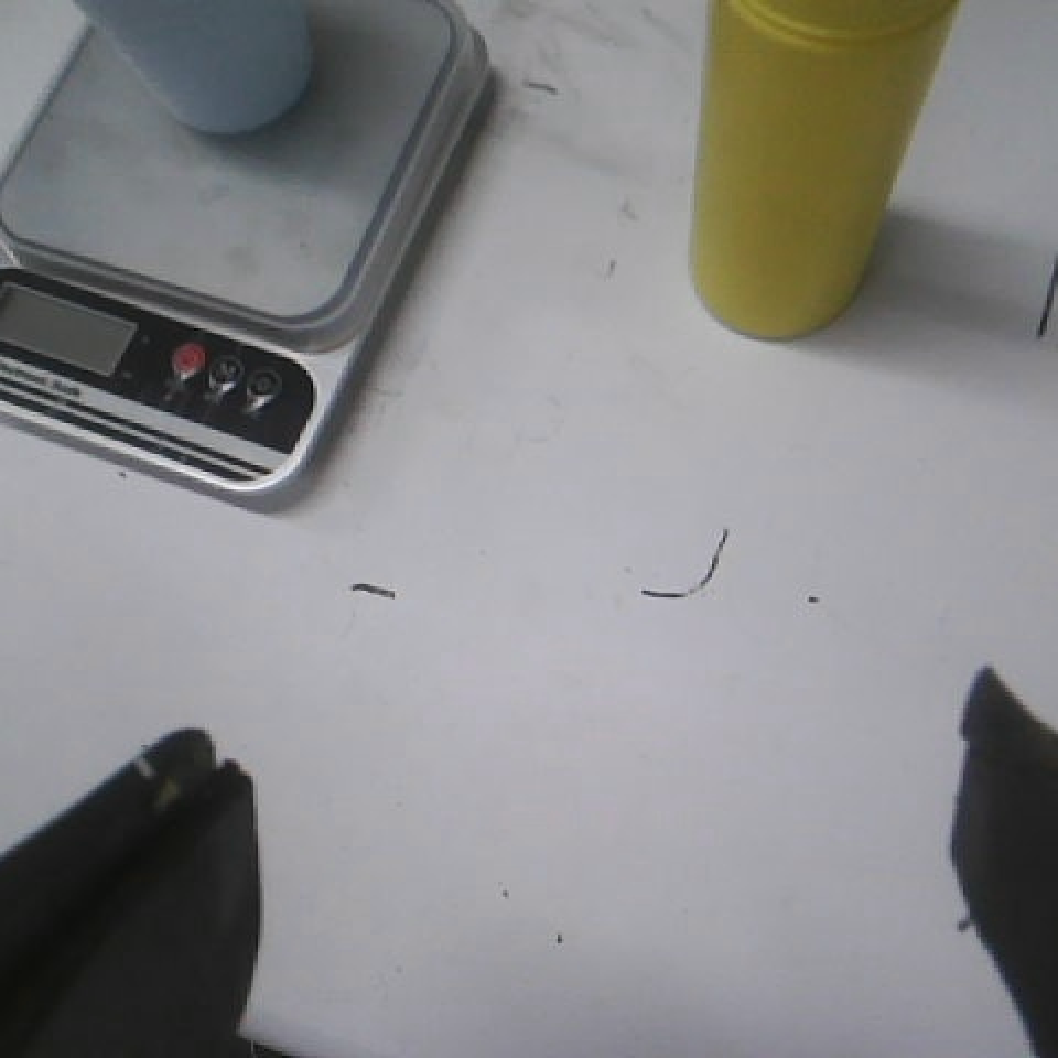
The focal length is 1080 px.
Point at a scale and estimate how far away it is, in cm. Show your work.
Position in the image: (173, 292)
Opposite edges: (31, 119), (392, 285)
Apparent size = sqrt((392 - 31)**2 + (285 - 119)**2) = 397 px
Actual size ~ 14.8 cm
Distance = focal length * actual size / apparent size = 1080 * 14.8 / 397 = 40.3 cm
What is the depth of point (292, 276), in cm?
36.9
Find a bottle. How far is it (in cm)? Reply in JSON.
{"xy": [814, 82], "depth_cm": 26.7}
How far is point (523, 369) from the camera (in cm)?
39.3
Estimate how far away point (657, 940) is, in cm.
32.3
